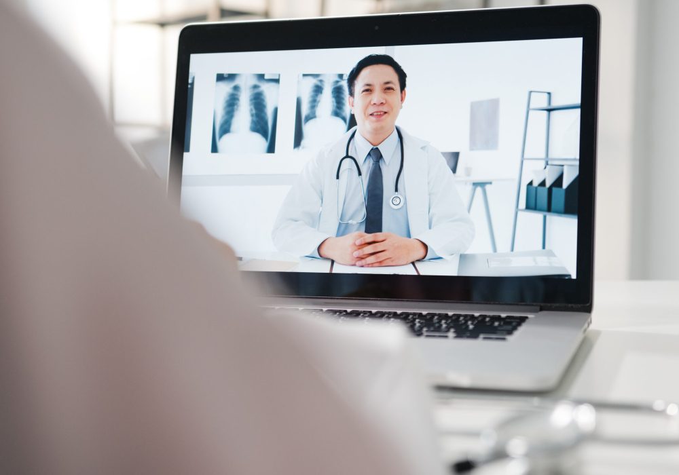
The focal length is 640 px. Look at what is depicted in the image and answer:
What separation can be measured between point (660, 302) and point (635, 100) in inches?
76.5

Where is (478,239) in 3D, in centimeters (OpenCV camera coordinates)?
(13, 0, 61)

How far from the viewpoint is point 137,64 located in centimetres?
274

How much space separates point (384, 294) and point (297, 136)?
0.19m

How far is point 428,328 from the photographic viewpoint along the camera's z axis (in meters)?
0.48

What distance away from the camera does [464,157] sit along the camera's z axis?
0.62 meters

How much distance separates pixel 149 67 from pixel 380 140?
2371 millimetres

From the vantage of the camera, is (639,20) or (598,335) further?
(639,20)

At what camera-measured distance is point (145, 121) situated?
1.33ft

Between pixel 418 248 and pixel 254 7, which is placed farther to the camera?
pixel 254 7

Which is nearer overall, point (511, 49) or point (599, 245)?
point (511, 49)

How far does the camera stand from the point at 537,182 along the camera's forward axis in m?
0.60

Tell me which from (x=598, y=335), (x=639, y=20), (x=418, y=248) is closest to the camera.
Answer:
(x=598, y=335)

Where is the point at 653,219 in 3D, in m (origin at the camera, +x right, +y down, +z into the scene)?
(1.18, -0.07, 2.40)

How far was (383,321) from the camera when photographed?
1.70ft

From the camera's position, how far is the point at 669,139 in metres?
2.34

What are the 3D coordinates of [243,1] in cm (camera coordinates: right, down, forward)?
(-42, -103, 277)

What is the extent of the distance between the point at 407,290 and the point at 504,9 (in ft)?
0.95

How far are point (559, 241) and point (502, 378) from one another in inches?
11.2

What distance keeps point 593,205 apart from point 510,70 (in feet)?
0.51

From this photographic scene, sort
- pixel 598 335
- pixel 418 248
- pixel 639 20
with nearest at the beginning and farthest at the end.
1. pixel 598 335
2. pixel 418 248
3. pixel 639 20

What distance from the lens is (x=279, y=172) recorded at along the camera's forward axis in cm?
68

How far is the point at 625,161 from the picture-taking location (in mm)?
2408
